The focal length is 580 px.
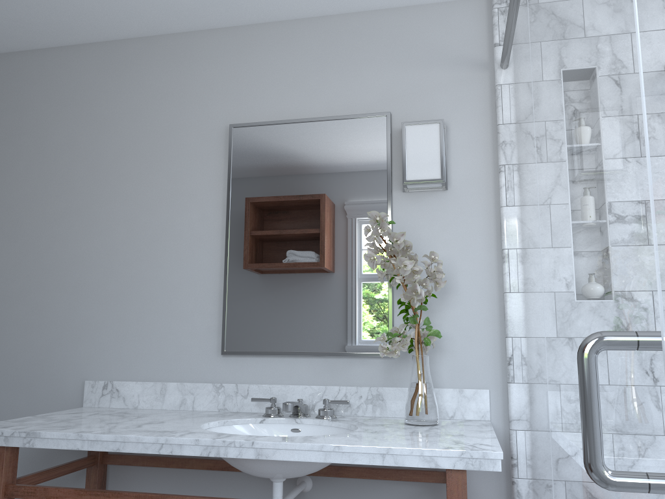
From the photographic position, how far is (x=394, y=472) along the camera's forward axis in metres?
2.07

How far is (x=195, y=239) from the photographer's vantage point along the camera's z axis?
96.7 inches

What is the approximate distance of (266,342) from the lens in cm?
229

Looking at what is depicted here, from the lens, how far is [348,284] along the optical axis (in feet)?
7.41

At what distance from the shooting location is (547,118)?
2978 millimetres

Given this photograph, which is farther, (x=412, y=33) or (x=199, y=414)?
(x=412, y=33)

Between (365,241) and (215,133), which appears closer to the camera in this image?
(365,241)

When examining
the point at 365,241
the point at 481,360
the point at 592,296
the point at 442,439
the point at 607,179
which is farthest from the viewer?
the point at 607,179

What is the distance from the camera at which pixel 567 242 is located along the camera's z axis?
262 centimetres

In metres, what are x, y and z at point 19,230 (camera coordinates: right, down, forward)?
(-1.44, -0.09, 2.65)

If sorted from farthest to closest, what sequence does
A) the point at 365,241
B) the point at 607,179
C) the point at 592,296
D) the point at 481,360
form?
the point at 607,179, the point at 592,296, the point at 365,241, the point at 481,360

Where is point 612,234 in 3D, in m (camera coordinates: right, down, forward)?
(1.26, -0.07, 2.59)

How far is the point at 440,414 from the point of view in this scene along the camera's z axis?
83.2 inches

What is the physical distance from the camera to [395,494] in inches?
83.5

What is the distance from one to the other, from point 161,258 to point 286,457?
1.20 m

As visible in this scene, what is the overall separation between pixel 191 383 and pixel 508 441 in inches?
49.0

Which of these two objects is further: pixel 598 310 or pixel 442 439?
pixel 598 310

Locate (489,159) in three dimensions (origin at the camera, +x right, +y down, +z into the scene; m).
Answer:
(0.61, -0.35, 2.25)

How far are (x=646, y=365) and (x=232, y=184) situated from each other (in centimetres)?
181

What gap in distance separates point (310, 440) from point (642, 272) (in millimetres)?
1704

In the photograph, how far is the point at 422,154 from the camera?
2.21 metres

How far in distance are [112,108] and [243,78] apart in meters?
0.64

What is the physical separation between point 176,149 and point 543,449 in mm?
2022
